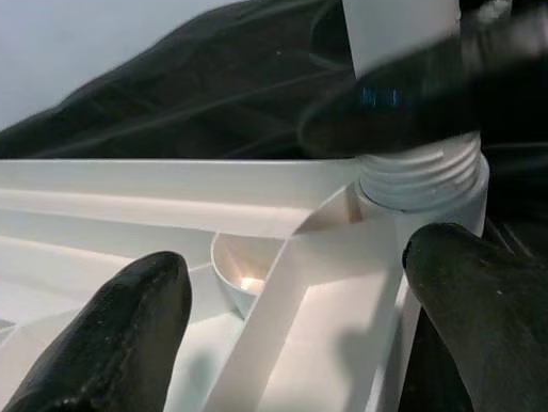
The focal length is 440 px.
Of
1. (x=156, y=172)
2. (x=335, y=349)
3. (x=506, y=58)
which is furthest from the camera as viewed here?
(x=156, y=172)

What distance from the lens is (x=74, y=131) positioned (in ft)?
1.12

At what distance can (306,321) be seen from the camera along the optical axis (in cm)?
16.1

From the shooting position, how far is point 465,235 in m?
0.09

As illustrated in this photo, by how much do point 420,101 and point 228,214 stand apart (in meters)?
0.12

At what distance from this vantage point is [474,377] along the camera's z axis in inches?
2.94

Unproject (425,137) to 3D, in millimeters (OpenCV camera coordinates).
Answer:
(42, -19, 119)

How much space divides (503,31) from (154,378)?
10.4 cm

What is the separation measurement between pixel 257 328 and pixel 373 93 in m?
0.08

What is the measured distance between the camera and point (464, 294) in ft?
0.26

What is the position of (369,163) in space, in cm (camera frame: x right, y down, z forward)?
(3.3, -1.5, 15.0)

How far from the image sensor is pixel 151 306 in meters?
0.07

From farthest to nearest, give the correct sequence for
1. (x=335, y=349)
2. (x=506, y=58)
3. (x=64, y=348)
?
(x=335, y=349), (x=506, y=58), (x=64, y=348)

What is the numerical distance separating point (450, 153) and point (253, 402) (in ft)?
0.33

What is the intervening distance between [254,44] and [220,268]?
0.835 ft

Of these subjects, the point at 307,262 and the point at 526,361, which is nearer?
the point at 526,361

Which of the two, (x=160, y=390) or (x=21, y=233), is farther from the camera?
(x=21, y=233)

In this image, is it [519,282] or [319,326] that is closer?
[519,282]

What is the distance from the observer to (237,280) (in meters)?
0.18

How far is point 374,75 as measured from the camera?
120 millimetres

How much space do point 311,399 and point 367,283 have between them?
0.155 feet

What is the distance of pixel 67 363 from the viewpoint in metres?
0.06

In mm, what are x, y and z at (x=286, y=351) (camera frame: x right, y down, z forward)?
(4, 52, 155)
